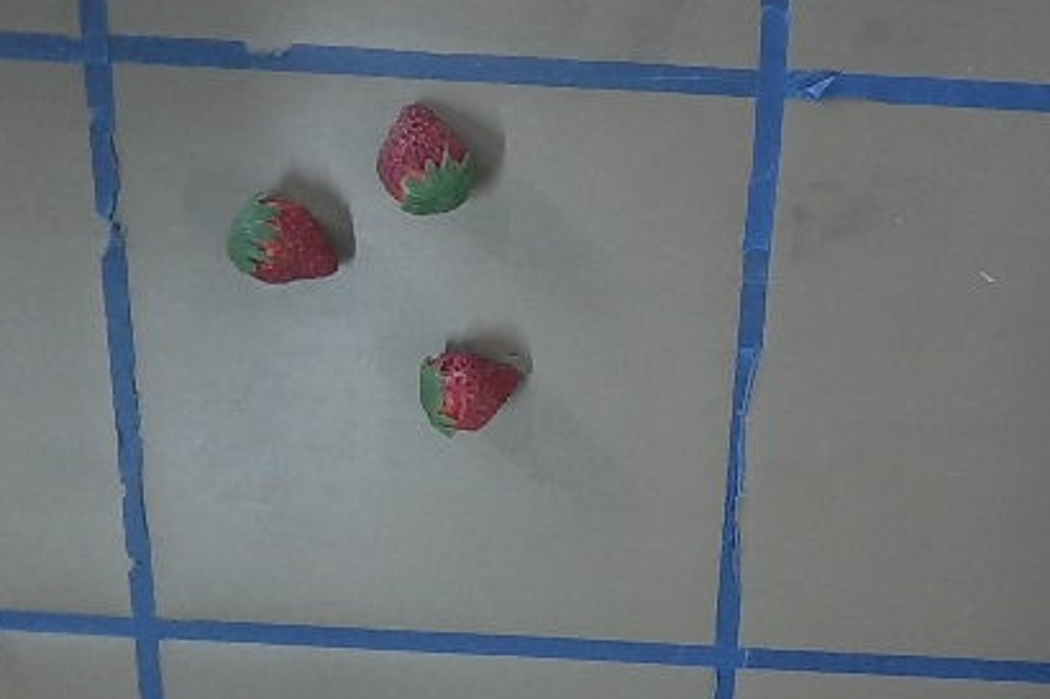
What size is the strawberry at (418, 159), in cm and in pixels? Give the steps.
Physical size ~ 3.4 cm
Opposite edges: (391, 129), (458, 203)
Size in pixels = sqrt((458 - 391)**2 + (203 - 129)**2) = 100 px
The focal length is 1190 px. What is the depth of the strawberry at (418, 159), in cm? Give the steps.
Depth = focal length * physical size / size in pixels = 1190 * 3.4 / 100 = 40.5 cm
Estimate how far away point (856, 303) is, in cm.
45.4
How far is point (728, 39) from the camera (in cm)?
42.5
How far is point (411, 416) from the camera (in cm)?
46.8
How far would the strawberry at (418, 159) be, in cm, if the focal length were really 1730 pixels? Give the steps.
Depth = focal length * physical size / size in pixels = 1730 * 3.4 / 100 = 58.8 cm
